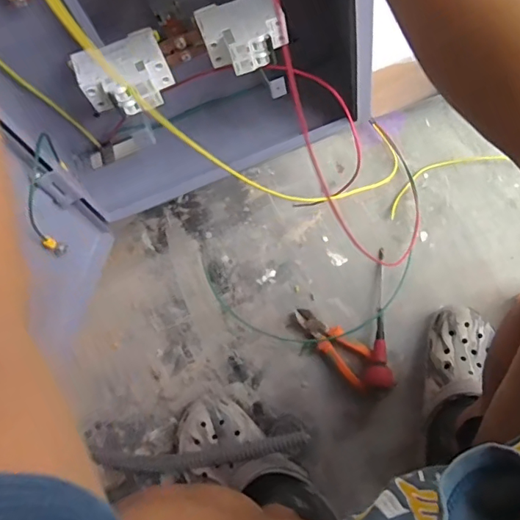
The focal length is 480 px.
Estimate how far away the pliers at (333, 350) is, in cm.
71.7
